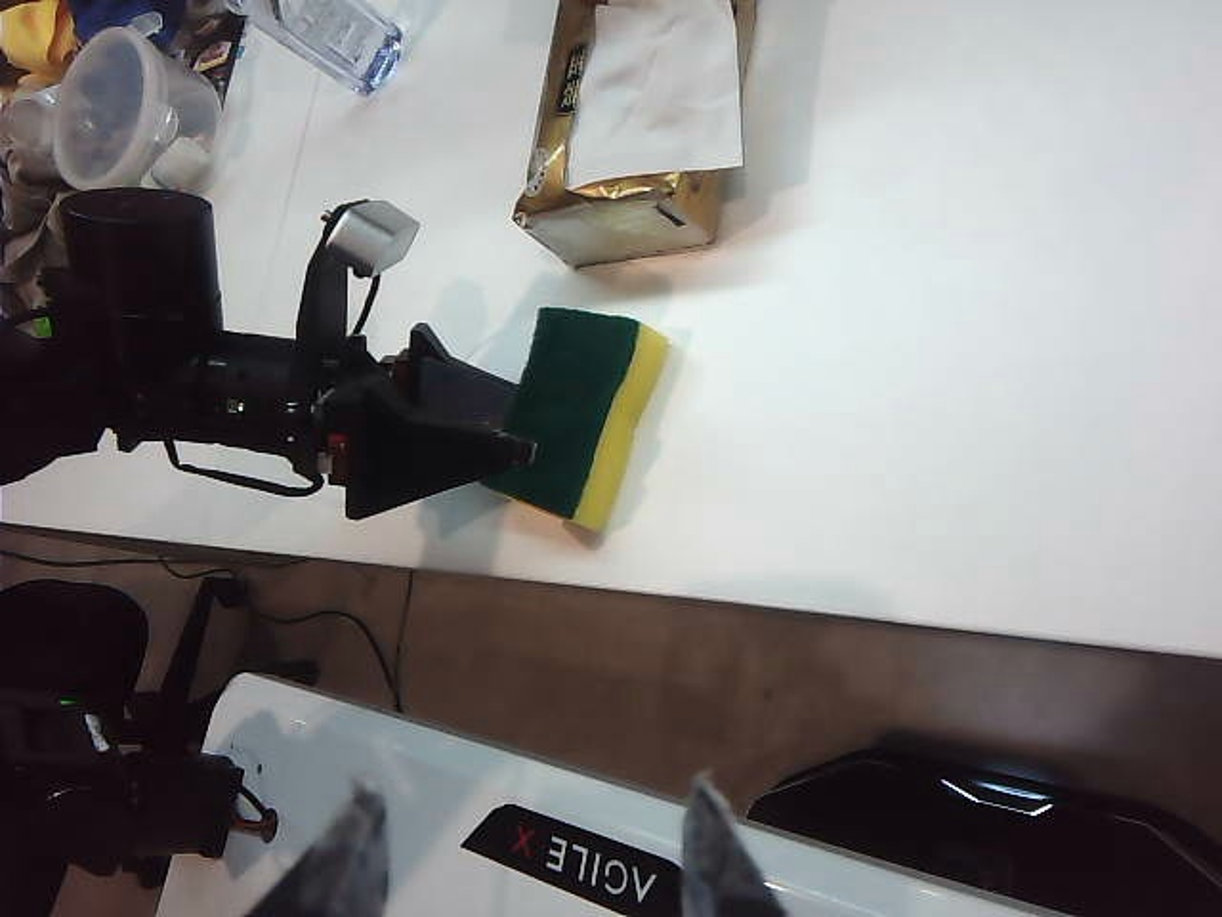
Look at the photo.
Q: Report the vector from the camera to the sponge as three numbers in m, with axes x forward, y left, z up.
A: [0.430, 0.017, 0.036]
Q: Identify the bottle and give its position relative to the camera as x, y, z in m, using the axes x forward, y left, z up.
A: [0.665, 0.214, 0.319]
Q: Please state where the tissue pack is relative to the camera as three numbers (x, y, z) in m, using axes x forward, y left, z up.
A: [0.428, -0.002, 0.117]
